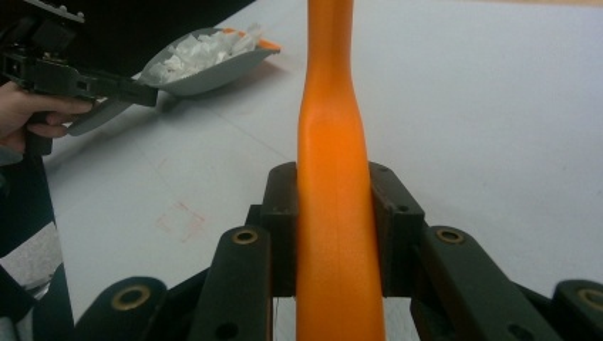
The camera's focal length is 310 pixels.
Which is at less depth: the spot at pixel (507,172) or the spot at pixel (239,103)?
Answer:
the spot at pixel (507,172)
How much distance separates the camera from the spot at pixel (152,230) in cm? Spell it out.
Answer:
twenty-six centimetres
Give the depth of the spot at pixel (497,210) relative to the camera. In cm, please. Spell it out.
Answer:
eighteen centimetres
